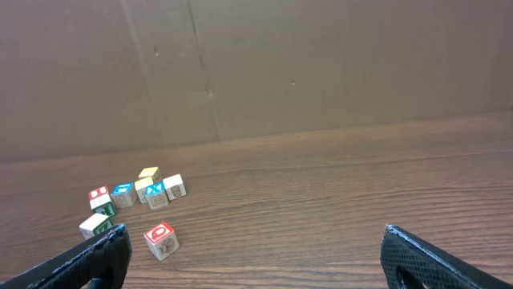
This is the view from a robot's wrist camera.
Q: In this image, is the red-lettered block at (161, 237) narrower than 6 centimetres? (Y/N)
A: Y
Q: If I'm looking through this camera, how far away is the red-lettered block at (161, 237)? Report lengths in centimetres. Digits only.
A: 33.2
